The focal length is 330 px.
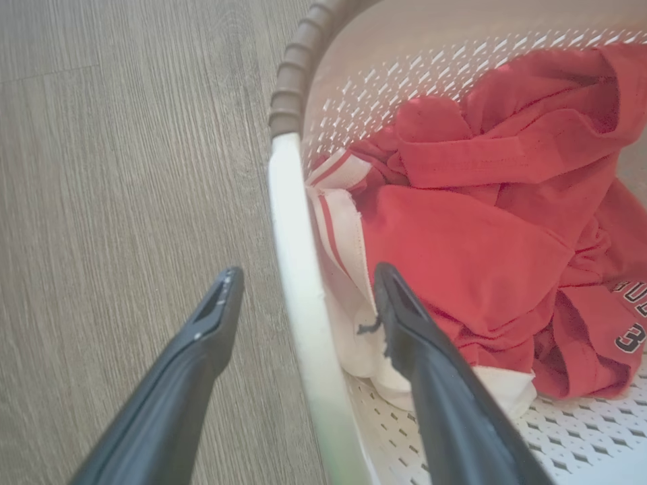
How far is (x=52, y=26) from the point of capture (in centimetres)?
23.6

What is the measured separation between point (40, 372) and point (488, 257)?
307 millimetres

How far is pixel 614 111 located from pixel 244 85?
0.25m

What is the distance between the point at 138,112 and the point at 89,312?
15.1 centimetres

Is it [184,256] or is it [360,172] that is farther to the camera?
[184,256]

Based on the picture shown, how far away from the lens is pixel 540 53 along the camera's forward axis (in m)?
0.18

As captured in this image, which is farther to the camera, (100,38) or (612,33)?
(100,38)

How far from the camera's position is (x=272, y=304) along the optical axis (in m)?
0.25

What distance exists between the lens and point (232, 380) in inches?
9.40

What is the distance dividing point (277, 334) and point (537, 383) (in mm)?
176

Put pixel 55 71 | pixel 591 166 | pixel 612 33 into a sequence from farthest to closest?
pixel 55 71 → pixel 591 166 → pixel 612 33

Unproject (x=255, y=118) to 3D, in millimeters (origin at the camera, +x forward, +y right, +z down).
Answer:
(255, -54, -98)

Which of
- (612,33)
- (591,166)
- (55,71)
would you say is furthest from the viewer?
(55,71)

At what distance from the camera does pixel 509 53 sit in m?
0.18

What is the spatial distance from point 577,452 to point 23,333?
348 millimetres

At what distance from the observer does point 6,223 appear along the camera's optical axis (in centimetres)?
22.2

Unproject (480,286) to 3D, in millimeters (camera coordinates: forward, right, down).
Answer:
(197, 93, 26)

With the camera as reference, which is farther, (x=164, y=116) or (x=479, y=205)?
(x=164, y=116)

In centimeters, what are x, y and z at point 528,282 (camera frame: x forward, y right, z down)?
(20.3, 12.6, 2.5)

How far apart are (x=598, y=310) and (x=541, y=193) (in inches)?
3.54

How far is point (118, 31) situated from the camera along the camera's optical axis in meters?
0.24

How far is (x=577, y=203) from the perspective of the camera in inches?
8.44

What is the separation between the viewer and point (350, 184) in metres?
0.19
